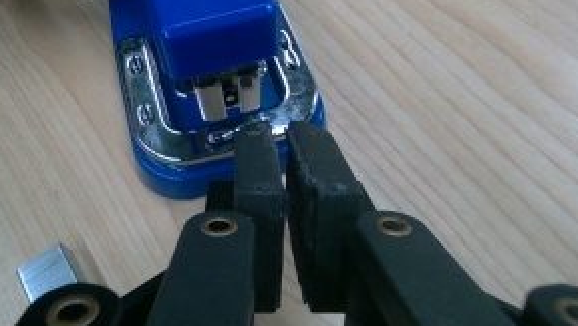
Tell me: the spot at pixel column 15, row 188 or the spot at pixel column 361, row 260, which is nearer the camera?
the spot at pixel column 361, row 260
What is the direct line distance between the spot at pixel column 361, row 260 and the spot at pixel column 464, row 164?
~81 mm
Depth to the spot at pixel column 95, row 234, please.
~121 mm
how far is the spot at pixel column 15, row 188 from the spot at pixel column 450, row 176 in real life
~130 mm
